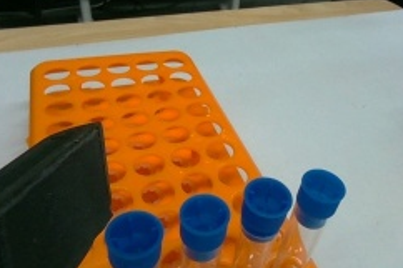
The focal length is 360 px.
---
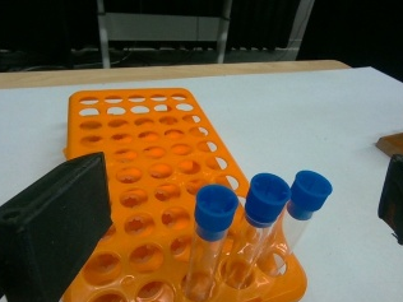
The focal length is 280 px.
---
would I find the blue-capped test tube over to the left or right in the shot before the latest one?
Right

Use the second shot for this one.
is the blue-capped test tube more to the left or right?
Right

